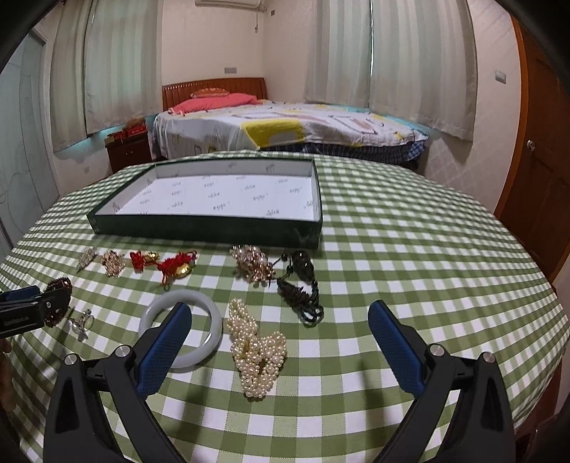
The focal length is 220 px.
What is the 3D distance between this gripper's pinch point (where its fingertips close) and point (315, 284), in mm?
63

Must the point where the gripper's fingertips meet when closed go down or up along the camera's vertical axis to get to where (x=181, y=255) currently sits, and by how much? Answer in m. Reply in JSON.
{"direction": "up", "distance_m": 0.025}

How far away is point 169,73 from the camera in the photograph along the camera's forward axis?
1.657m

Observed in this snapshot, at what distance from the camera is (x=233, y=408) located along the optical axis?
10.5 centimetres

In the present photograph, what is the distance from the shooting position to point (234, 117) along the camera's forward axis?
716 millimetres

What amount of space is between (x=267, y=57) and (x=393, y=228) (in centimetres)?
310.0

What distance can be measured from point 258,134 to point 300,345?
604mm

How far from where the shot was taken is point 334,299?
0.175 m

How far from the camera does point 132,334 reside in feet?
0.458

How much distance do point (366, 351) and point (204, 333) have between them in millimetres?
120

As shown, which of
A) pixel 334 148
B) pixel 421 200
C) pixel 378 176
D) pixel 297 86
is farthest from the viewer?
pixel 297 86

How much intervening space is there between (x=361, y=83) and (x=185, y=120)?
142.2 cm

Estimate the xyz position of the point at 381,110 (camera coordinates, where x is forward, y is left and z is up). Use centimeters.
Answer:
(137.4, -83.2, 107.5)

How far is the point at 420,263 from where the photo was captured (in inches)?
8.11

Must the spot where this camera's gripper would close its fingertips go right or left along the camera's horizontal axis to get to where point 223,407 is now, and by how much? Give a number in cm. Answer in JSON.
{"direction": "left", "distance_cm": 3.5}

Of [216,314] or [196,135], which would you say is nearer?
[216,314]

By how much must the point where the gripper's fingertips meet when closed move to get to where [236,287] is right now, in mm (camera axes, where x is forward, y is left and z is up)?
(56, 38, -1)

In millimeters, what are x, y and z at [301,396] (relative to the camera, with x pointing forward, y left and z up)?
(112, -15, -96)

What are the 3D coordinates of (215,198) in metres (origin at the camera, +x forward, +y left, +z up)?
(0.316, 0.094, 0.069)

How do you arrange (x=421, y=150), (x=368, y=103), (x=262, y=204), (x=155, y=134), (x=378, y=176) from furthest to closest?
(x=155, y=134), (x=368, y=103), (x=421, y=150), (x=378, y=176), (x=262, y=204)

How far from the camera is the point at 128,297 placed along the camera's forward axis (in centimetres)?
16.9

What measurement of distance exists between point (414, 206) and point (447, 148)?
142.7cm

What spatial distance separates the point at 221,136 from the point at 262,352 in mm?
711

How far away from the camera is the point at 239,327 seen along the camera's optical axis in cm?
13.7

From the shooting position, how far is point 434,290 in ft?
0.572

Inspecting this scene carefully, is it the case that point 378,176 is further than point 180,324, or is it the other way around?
point 378,176

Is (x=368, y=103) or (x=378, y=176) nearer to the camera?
(x=378, y=176)
